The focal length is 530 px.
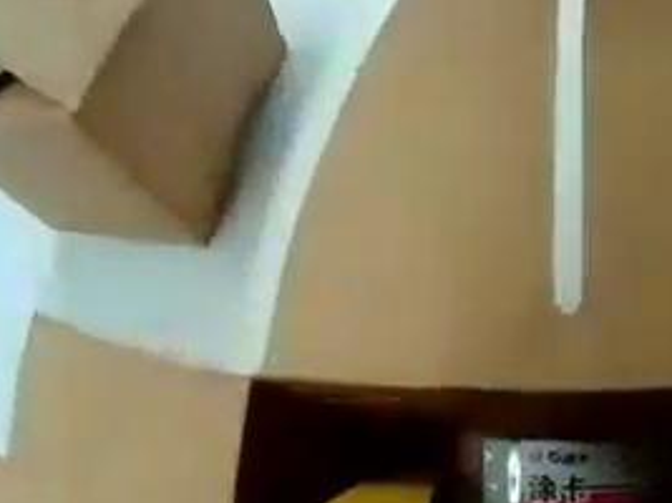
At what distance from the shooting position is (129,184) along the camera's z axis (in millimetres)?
157

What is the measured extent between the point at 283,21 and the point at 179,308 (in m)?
0.134

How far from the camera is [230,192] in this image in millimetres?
200

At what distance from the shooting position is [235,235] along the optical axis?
19.2 centimetres

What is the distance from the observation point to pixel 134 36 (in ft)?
0.448

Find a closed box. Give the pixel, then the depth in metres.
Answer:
[119,91], 0.137 metres

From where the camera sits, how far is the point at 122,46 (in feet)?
0.437

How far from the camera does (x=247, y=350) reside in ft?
0.569

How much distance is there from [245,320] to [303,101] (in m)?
0.087

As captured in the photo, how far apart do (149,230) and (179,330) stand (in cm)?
3.7

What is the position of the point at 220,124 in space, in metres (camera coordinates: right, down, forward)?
(-0.045, -0.044, 0.190)

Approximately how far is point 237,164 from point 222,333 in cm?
6.4

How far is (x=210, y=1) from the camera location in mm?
165

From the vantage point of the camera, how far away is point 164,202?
167mm

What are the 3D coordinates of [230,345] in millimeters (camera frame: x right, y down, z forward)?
(-37, 31, 176)
